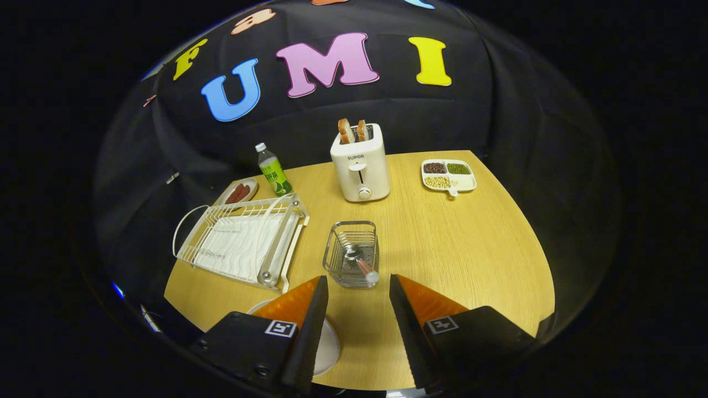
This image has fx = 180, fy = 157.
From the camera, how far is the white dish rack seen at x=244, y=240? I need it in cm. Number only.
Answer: 42.7
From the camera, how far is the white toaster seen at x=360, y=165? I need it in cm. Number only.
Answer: 38.1
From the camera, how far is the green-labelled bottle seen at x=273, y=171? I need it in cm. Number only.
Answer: 48.9
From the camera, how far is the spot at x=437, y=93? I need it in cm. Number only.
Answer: 54.1
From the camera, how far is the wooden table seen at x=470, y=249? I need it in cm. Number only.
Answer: 29.8
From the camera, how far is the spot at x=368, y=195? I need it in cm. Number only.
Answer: 43.8
